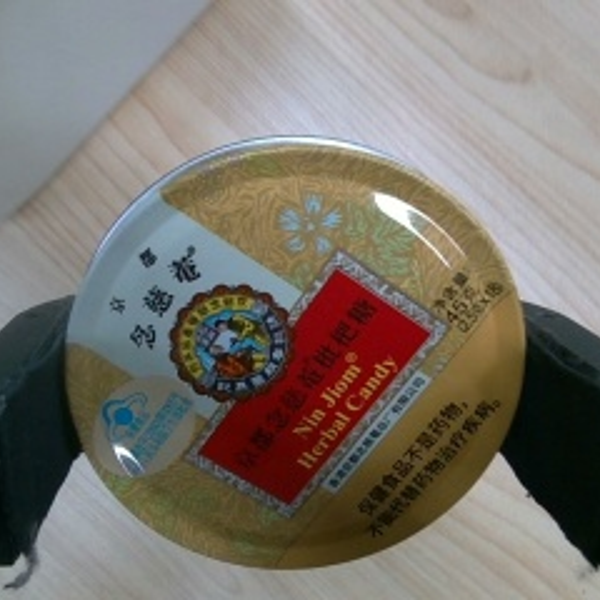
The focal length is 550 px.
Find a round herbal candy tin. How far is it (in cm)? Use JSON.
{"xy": [293, 368], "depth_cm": 7.0}
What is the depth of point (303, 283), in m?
0.067
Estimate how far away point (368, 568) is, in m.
0.224
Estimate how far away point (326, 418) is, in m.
0.072
